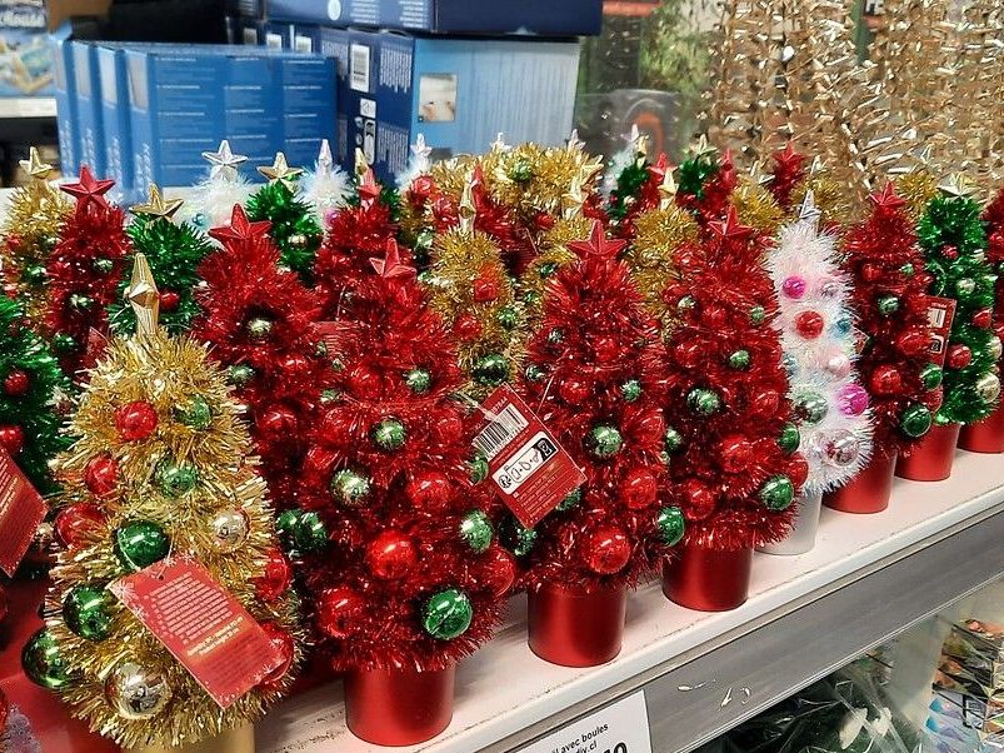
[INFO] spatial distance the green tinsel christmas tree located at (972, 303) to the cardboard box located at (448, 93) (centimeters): 44.2
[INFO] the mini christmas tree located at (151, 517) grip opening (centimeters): 7.5
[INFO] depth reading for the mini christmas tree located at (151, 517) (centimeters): 46.7
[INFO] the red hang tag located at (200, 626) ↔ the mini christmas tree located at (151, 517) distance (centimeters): 4.1
